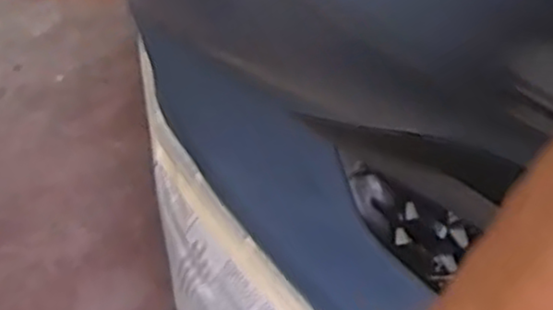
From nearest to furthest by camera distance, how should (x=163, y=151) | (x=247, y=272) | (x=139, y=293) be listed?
(x=247, y=272) → (x=163, y=151) → (x=139, y=293)

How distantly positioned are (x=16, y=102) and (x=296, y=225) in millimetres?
575

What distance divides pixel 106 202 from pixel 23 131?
180mm

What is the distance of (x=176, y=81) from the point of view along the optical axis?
60.5cm

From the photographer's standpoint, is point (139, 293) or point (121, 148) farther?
point (121, 148)

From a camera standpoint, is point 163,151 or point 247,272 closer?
point 247,272

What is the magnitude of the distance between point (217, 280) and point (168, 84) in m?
0.167

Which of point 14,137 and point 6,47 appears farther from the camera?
point 6,47

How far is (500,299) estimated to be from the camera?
0.159 m

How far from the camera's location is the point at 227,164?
607 millimetres

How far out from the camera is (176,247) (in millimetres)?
642

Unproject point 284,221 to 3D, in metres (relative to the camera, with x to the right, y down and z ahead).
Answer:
(0.006, 0.053, 0.587)

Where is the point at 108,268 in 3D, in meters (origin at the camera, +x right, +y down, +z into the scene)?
(-0.189, 0.128, 0.822)

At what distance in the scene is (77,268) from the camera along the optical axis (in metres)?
0.828

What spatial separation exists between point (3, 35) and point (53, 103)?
0.203 meters

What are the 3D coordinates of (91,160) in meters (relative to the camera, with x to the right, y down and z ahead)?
(-0.234, 0.006, 0.923)

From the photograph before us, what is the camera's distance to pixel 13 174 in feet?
3.035

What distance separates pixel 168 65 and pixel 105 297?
1.061 ft

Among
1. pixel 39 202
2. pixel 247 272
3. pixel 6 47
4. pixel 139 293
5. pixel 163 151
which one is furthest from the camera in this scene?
pixel 6 47

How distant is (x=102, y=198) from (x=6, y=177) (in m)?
0.142

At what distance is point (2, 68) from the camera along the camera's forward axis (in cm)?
104.4

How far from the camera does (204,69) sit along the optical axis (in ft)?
1.884

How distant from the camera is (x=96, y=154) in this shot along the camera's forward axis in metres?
0.927
